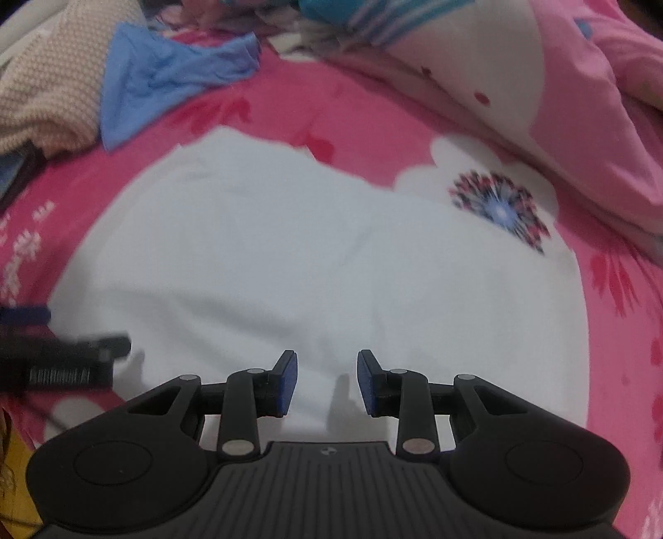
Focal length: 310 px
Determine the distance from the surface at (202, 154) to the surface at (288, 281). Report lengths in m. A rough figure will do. approximately 0.19 m
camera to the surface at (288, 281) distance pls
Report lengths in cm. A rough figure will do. approximately 24 cm
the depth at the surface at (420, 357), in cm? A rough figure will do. approximately 23 cm
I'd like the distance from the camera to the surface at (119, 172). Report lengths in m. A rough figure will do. approximately 0.31 m
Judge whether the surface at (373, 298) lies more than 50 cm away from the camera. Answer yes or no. no
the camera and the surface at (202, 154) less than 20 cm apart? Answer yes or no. no
